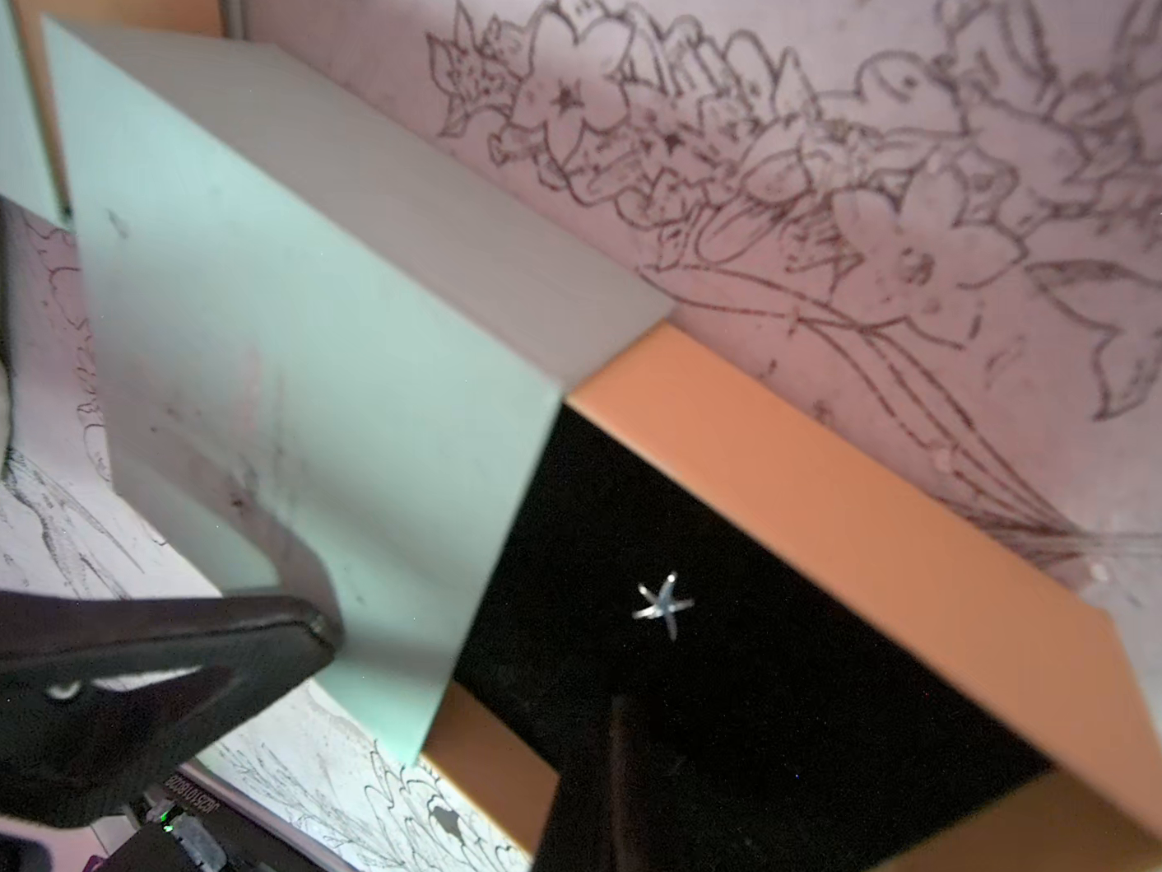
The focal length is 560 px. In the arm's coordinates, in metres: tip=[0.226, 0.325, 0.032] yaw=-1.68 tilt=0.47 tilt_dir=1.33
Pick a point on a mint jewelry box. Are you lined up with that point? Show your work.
Mint jewelry box: pixel (312, 342)
Where the gripper would land: (665, 634)
Error right in the picture ≈ -0.038 m
Error up in the picture ≈ 0.063 m
Picture right, in the arm's axes = (cos(yaw), sin(yaw)) = (cos(-1.68), sin(-1.68)) = (-0.109, -0.994)
Picture up, in the arm's axes = (-sin(yaw), cos(yaw)) = (0.994, -0.109)
Move = error right × picture right + error up × picture up = -0.038 × (-0.109, -0.994) + 0.063 × (0.994, -0.109) = (0.067, 0.031) m
New position = tip + move = (0.226, 0.325) + (0.067, 0.031) = (0.293, 0.356) m
Distance to move = √(0.067² + 0.031²) = 0.074 m
Lined up (within 0.02 m)? 0.074 ≥ 0.02, so no
